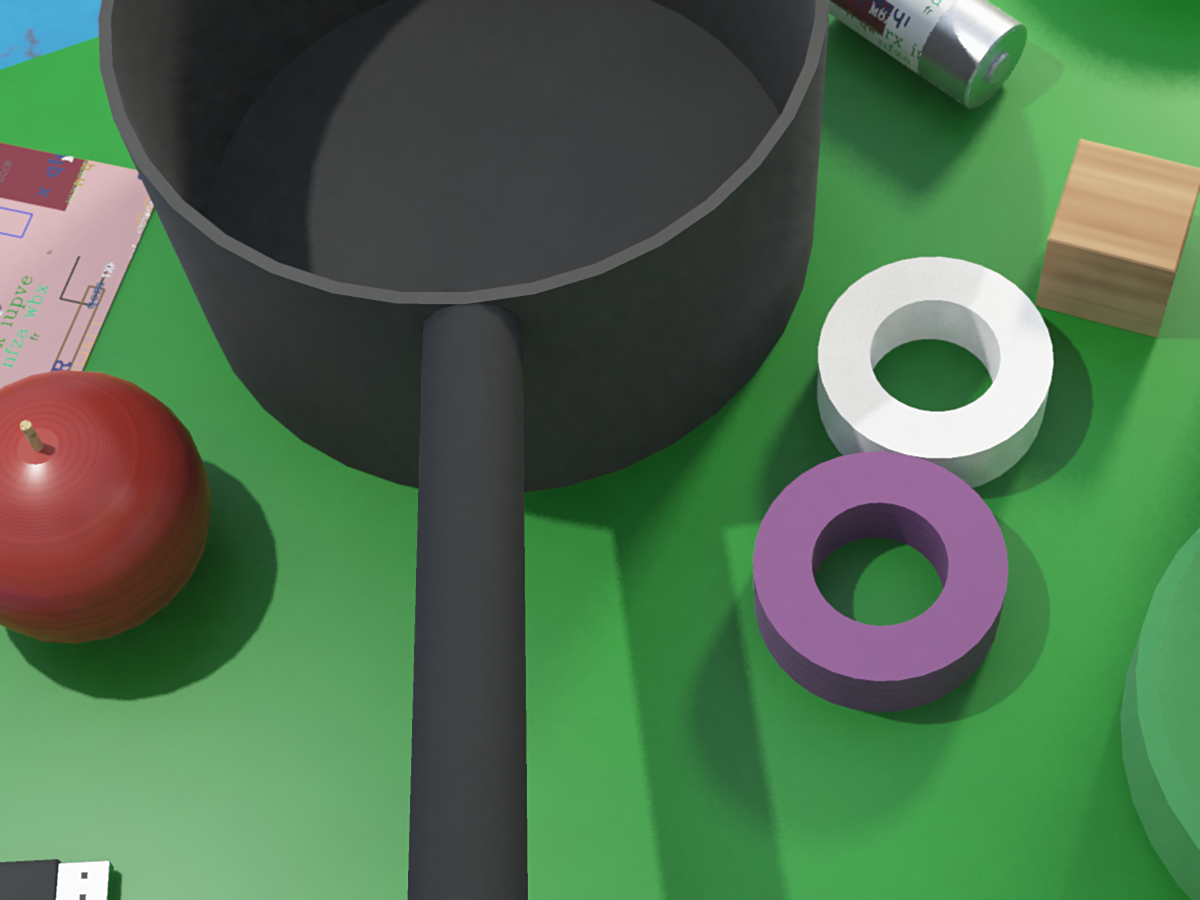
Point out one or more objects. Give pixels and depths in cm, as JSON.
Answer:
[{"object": "battery", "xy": [942, 41], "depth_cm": 62.2}, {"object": "block", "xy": [1118, 237], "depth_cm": 58.0}]

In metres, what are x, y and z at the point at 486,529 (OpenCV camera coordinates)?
(-0.023, 0.016, 0.471)

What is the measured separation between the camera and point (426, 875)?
42.5 cm

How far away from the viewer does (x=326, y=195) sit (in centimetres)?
63.5

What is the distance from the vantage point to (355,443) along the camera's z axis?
58.4 cm

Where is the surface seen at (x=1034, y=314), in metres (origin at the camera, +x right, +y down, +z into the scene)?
(0.107, -0.033, 0.586)

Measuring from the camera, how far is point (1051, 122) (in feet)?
2.084

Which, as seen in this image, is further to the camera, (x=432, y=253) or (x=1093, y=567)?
(x=432, y=253)

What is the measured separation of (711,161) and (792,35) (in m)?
0.048

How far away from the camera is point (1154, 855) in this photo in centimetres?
53.9

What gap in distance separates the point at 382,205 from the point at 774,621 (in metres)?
0.165

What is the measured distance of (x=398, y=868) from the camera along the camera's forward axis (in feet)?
1.802

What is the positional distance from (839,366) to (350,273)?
13.3cm

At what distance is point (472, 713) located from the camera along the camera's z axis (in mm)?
443

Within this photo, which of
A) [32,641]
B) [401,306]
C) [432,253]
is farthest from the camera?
[432,253]

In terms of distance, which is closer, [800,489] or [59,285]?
[800,489]

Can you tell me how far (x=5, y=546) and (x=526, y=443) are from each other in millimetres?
124

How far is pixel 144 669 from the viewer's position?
0.577 meters
